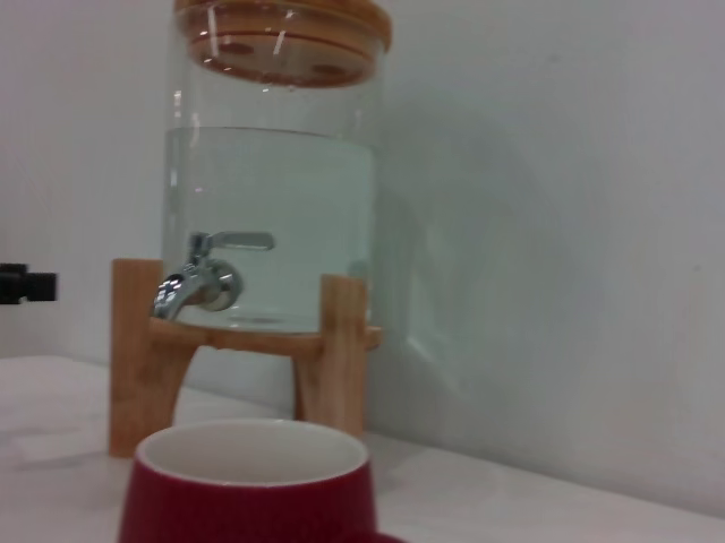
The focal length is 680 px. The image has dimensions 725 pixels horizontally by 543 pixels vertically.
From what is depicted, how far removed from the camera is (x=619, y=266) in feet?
1.588

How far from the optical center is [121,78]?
2.612 feet

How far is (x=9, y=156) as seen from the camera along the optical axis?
0.934 metres

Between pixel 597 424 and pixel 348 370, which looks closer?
pixel 348 370

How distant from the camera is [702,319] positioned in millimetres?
456

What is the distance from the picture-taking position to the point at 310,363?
1.479 feet

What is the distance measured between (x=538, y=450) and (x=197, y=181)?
0.319 m

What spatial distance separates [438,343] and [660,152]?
223 mm

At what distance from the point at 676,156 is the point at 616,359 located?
0.144 m

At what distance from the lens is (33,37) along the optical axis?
89.4cm

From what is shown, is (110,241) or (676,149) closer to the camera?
(676,149)

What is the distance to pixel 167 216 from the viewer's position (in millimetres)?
472

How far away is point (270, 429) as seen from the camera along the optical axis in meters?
0.281

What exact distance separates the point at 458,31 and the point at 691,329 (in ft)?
0.933

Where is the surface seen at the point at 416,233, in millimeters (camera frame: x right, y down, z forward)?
(39, -35, 576)

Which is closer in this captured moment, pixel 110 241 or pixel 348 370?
pixel 348 370

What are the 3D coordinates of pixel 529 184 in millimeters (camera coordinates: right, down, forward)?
(120, -68, 518)

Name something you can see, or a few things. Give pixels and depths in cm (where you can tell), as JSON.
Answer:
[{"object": "red cup", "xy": [250, 488]}, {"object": "faucet", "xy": [198, 277], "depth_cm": 41.6}]
